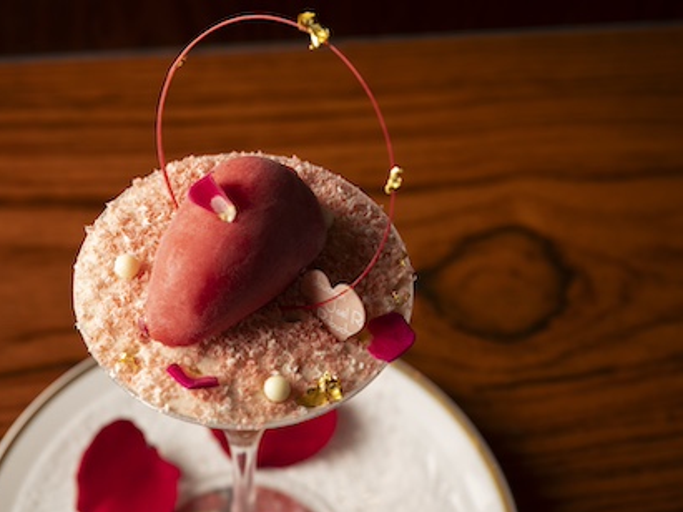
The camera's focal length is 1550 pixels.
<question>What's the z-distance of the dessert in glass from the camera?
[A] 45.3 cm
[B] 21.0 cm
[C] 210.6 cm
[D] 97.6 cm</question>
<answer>A</answer>
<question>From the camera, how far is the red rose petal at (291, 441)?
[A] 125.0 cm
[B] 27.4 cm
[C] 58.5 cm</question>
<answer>C</answer>
